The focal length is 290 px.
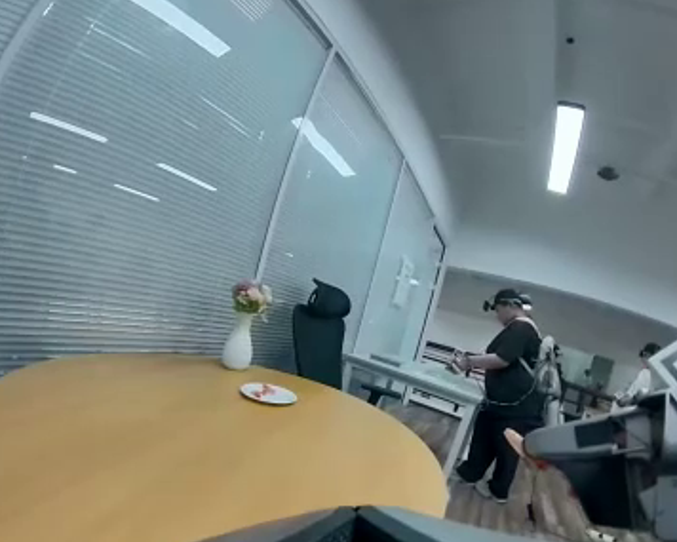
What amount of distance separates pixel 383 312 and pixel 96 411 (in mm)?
2284

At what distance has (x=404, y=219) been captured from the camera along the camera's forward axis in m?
2.583

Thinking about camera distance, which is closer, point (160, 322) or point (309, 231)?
point (160, 322)

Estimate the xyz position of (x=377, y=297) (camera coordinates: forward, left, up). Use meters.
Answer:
(2.346, -0.319, -0.212)

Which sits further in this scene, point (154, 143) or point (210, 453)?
point (154, 143)

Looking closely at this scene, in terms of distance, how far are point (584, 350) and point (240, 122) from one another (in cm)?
491.2

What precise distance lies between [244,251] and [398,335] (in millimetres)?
2132

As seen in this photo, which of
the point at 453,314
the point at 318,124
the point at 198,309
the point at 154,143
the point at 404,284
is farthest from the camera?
the point at 453,314

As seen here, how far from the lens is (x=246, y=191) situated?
1.216 meters

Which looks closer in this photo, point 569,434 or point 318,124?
point 569,434

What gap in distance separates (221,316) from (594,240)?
4.377 meters

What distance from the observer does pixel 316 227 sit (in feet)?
5.297

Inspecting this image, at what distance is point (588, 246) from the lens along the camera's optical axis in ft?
10.383

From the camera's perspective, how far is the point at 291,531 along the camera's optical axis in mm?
65

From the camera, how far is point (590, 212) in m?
3.289

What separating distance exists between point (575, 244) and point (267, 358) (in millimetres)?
4052

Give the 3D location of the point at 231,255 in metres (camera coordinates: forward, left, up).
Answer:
(1.179, 0.442, 0.074)

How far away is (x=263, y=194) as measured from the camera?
1.295 metres

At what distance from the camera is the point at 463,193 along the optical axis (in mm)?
4134

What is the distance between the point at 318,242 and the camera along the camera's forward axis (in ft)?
5.391

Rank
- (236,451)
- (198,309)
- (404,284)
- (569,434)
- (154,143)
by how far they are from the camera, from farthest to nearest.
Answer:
(404,284) > (198,309) > (154,143) > (236,451) > (569,434)

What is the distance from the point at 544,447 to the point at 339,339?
1457 mm

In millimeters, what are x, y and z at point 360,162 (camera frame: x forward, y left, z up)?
(1898, -137, 705)
